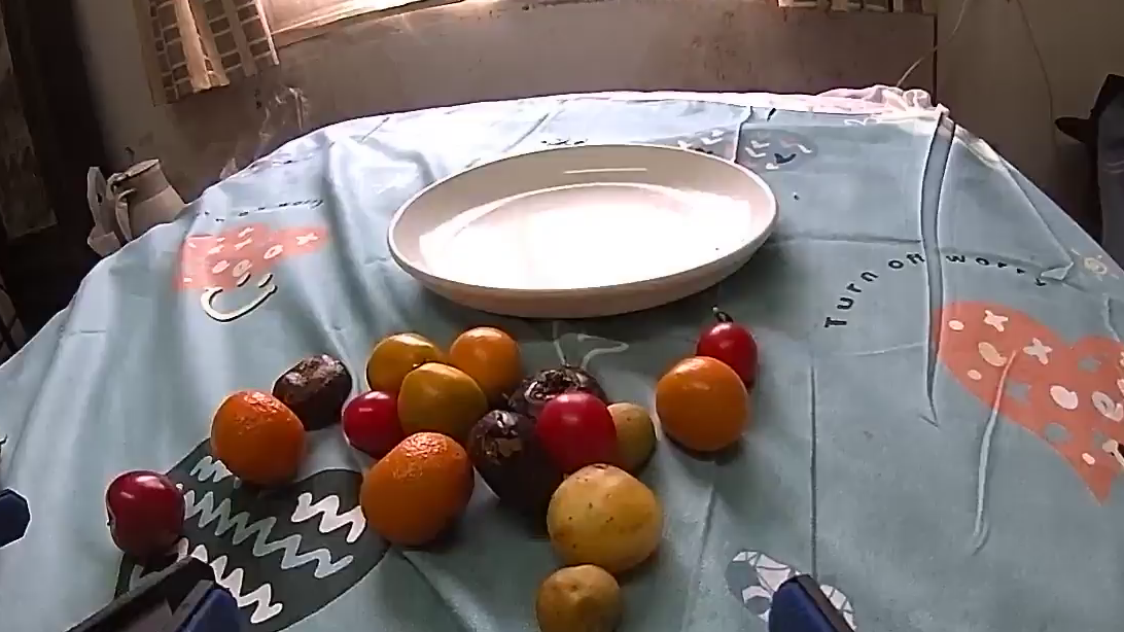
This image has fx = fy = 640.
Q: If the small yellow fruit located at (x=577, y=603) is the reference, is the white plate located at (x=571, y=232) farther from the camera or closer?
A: Farther
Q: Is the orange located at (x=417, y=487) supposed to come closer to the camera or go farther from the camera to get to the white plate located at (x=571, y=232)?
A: Farther
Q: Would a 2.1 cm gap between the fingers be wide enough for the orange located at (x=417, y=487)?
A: Nope
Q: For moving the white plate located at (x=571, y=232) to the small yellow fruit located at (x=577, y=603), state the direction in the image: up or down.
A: Down
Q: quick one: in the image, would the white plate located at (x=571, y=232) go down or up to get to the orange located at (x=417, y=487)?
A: Down
